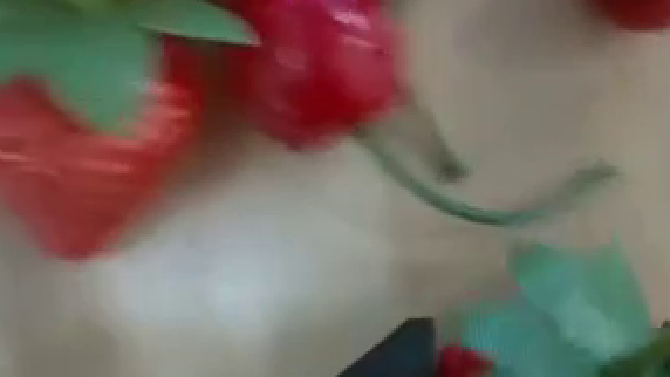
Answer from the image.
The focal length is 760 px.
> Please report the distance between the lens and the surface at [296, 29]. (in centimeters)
9.6 cm
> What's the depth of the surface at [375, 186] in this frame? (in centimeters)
11.5 cm
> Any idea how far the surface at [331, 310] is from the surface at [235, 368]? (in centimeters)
1.6 cm
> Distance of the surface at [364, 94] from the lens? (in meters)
0.099 m
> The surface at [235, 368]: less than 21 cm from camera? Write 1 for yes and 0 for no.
1
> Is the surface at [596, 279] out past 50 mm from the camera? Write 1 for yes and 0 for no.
1
